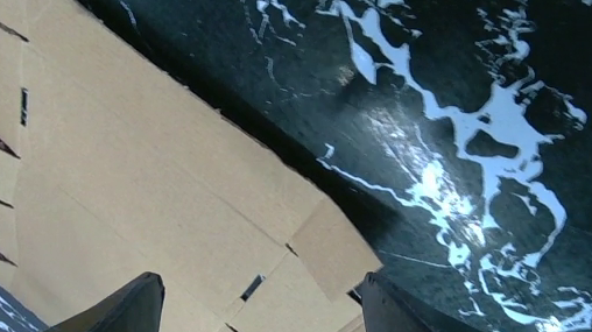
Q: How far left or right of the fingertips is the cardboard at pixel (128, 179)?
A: Relative to the jaws, the side-to-side position of the cardboard at pixel (128, 179) is 0.080 m to the left.
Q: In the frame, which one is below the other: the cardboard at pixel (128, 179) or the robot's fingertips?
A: In the frame, the robot's fingertips are below the cardboard at pixel (128, 179).
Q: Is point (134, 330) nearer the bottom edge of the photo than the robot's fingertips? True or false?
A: True.
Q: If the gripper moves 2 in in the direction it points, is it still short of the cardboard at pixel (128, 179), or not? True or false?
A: True
